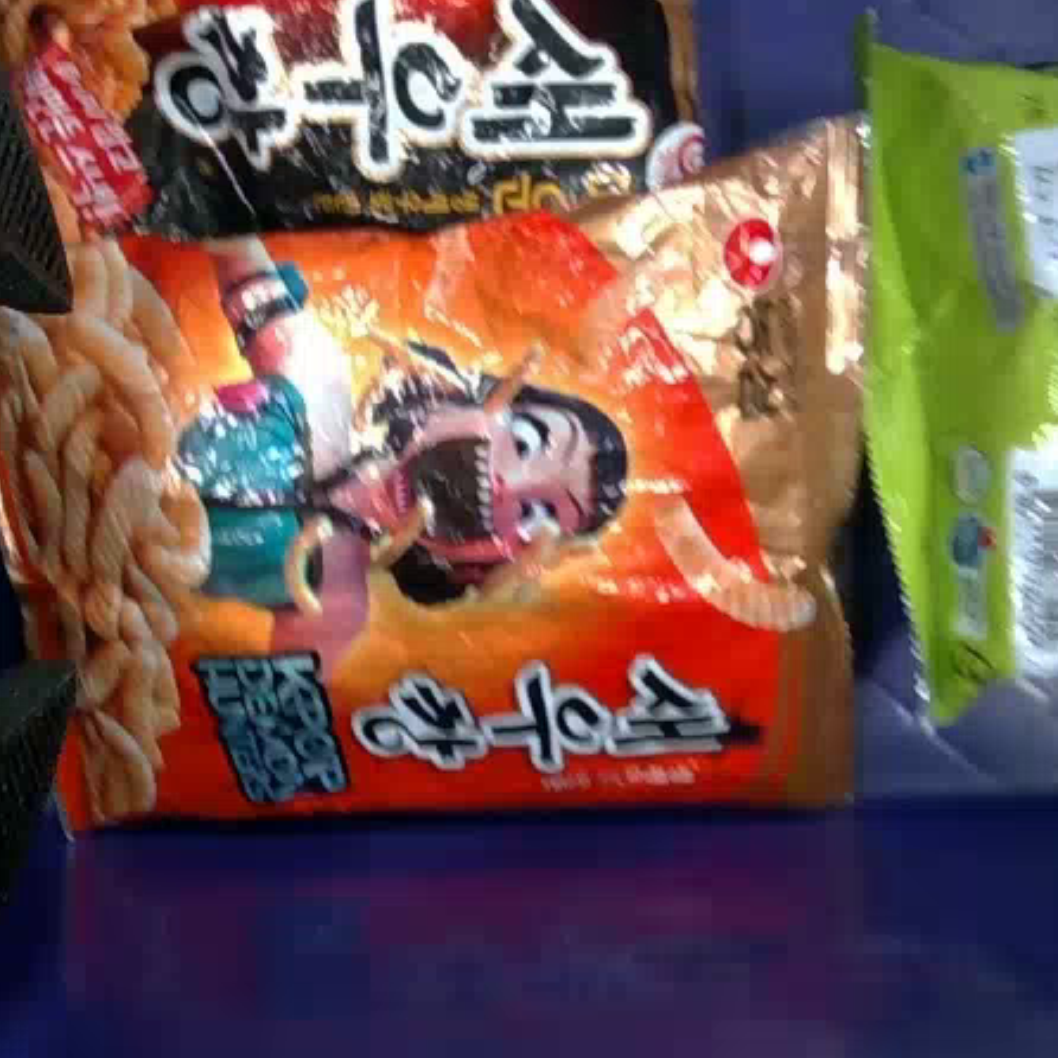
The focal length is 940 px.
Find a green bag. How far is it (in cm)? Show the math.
Position in the image: (1016, 394)
Edge pixels: (1015, 67), (1015, 679)
Apparent span = 679 − 67 = 612 px
Actual span ≈ 14.0 cm
Depth = focal length × actual span ÷ apparent span = 940 × 14.0 ÷ 612 = 21.5 cm
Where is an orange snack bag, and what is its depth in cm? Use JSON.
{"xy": [456, 563], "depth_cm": 21.4}
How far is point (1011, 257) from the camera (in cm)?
20.6
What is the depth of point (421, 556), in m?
0.215
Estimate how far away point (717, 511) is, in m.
0.211
